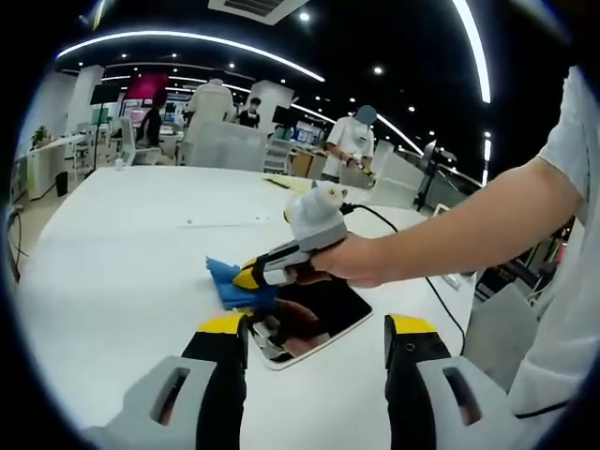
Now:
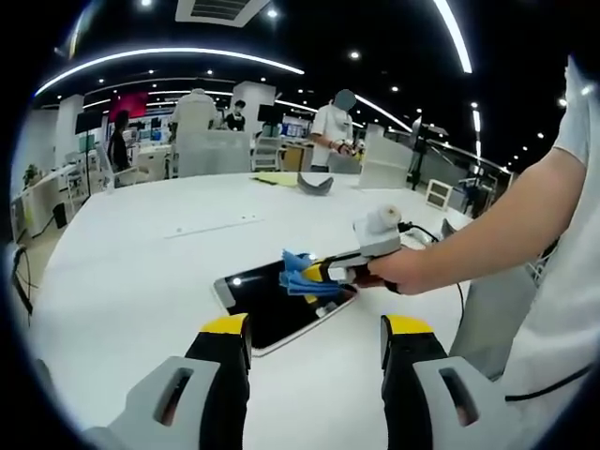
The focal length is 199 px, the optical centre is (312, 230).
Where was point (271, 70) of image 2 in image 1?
[292, 73]
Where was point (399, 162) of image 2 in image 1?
[410, 183]
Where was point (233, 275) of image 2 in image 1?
hidden
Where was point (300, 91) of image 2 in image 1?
[317, 98]
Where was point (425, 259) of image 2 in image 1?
moved
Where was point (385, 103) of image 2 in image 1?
[399, 122]
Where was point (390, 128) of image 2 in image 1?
[400, 147]
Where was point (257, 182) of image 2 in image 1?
[270, 183]
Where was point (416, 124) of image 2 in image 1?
[430, 147]
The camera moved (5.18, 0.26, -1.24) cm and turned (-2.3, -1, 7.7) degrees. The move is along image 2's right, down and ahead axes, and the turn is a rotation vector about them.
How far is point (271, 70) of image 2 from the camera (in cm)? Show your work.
In image 1: (292, 73)
Lens distortion: too large to triangulate
Depth ≈ 399.9 cm
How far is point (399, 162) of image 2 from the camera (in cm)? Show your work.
In image 1: (410, 183)
Lens distortion: too large to triangulate
Depth ≈ 141.5 cm
